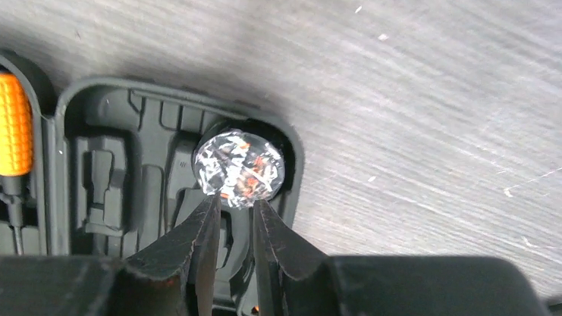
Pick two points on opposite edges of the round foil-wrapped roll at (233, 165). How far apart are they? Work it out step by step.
Physical size: about 5.3 cm
Edge pixels: (200, 147), (278, 189)
Apparent size = sqrt((278 - 200)^2 + (189 - 147)^2) = 89 px
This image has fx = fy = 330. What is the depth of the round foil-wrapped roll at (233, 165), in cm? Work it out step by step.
Depth = focal length * physical size / apparent size = 330 * 5.3 / 89 = 19.7 cm
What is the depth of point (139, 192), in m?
0.223
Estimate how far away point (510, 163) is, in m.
0.218
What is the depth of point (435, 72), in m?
0.197
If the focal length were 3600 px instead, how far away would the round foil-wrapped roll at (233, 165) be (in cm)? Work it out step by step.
Depth = focal length * physical size / apparent size = 3600 * 5.3 / 89 = 214.4 cm
